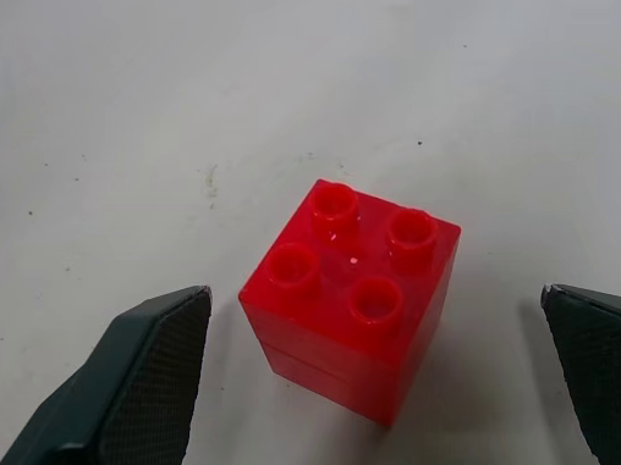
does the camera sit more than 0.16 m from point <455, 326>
no
